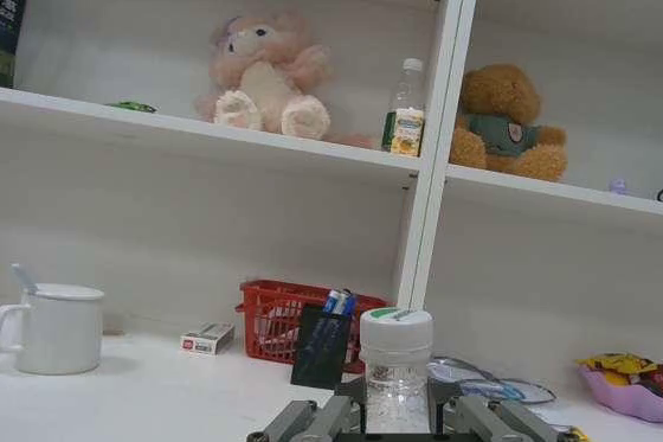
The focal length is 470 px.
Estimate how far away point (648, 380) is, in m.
0.835
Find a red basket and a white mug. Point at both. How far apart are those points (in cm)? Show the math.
Red basket: pixel (283, 319), depth ≈ 74.4 cm
White mug: pixel (53, 328), depth ≈ 53.8 cm
Offset across the image ≈ 23.0 cm
Depth offset = 74.4 - 53.8 = 20.6 cm
Total distance = √(offset across the image² + depth offset²) = √(23.0² + 20.6²) = 30.9 cm
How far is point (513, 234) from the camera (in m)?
0.910
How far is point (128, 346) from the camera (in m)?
0.705
